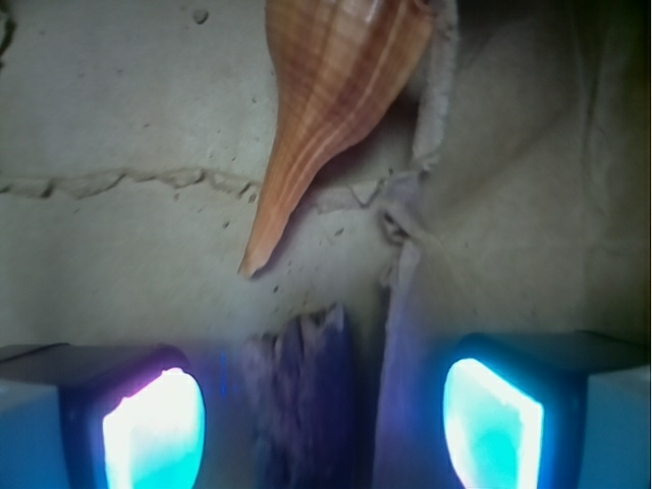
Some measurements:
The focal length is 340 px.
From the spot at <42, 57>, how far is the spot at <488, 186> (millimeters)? ~111 mm
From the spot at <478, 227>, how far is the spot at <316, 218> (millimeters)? ~38 mm
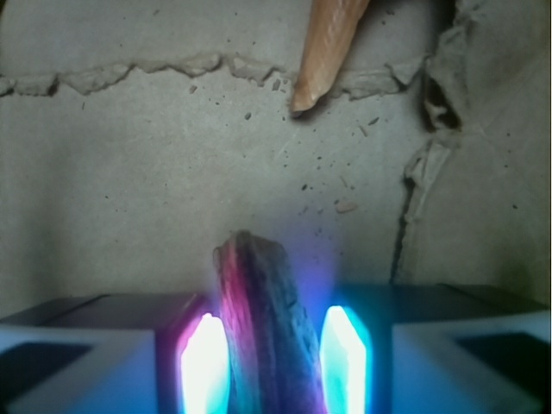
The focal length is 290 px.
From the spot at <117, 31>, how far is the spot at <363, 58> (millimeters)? ~52 mm
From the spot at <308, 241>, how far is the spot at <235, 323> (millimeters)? ~24 mm
